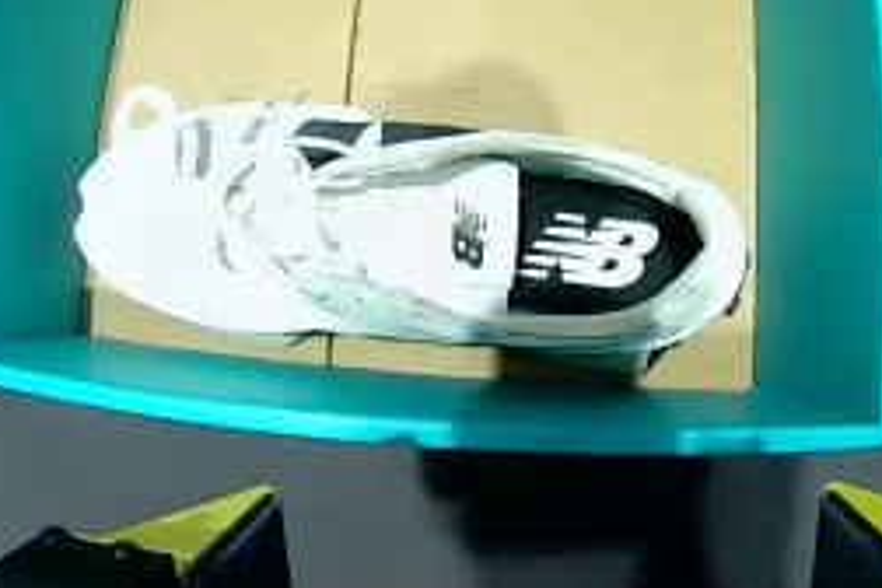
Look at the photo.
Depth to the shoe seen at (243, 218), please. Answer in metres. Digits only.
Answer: 0.275
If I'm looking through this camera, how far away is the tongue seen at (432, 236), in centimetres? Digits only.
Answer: 26.2
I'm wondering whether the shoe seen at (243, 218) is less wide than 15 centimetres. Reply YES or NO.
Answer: YES
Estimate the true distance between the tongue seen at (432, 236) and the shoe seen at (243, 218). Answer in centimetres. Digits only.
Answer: 8.0
